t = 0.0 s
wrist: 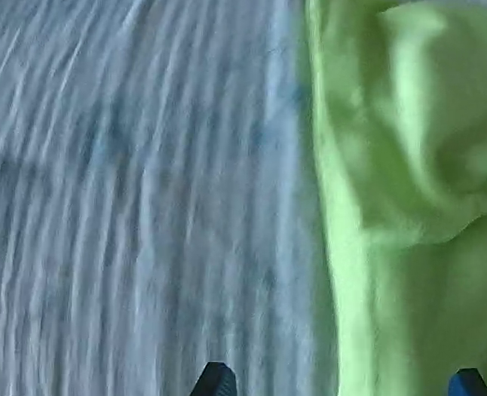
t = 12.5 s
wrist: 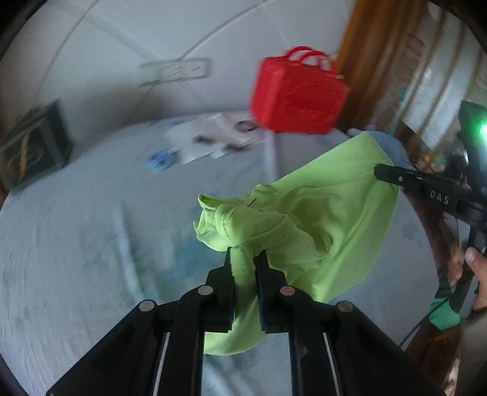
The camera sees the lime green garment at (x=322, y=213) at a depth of 0.174 m.
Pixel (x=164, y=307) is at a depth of 0.069 m.
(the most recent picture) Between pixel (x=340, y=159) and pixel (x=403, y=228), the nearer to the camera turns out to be pixel (x=340, y=159).
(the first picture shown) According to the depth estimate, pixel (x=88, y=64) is 0.204 m from the camera.
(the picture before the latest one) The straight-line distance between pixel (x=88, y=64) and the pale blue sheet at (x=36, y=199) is 0.066 m.
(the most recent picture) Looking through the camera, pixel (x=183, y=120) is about 0.533 m away.
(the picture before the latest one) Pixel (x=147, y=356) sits 0.154 m from the camera.
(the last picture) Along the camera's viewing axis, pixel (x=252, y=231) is 0.119 m out.
